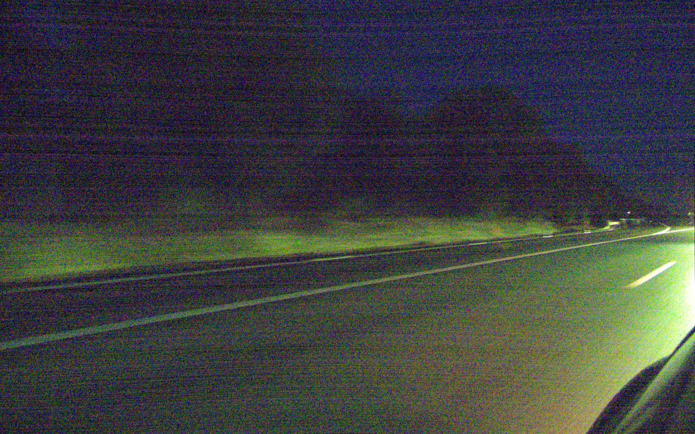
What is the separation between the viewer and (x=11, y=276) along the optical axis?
8.94 m

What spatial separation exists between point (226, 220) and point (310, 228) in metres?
4.07

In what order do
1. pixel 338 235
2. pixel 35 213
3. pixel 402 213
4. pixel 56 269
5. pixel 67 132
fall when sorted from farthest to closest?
1. pixel 402 213
2. pixel 338 235
3. pixel 67 132
4. pixel 35 213
5. pixel 56 269

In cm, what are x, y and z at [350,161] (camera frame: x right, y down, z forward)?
(59, -378, 2746)

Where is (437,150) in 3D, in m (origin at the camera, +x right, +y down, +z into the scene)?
(6.91, -4.37, 26.35)

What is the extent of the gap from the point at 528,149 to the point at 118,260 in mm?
37850

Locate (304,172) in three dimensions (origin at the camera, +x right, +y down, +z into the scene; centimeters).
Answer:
(-203, -207, 1914)

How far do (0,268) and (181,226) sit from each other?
17.2 ft

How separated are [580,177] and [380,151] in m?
33.4

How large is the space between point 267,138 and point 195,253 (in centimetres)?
583

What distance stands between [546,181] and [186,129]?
121 ft

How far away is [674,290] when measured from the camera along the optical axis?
283 inches

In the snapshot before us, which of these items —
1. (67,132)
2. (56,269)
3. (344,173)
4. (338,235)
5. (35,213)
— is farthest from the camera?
(344,173)

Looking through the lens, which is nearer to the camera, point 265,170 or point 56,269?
point 56,269

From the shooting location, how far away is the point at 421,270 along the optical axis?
939 centimetres

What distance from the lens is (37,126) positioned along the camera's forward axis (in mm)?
11608

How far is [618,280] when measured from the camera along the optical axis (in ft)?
27.3

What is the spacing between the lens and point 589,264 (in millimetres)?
10863

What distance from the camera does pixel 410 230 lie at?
21777 mm

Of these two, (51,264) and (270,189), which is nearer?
(51,264)

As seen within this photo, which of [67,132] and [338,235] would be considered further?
[338,235]

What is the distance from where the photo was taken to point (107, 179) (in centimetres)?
1295

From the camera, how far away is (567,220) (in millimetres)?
42958
